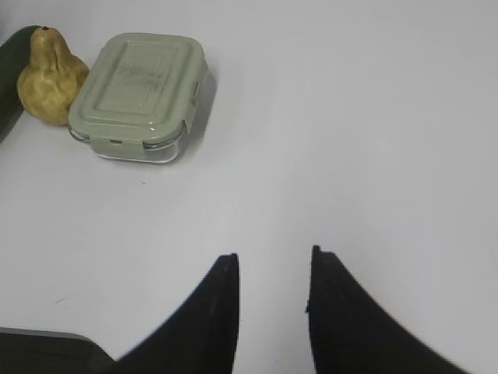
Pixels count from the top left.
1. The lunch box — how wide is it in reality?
104 millimeters
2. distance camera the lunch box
383 millimeters
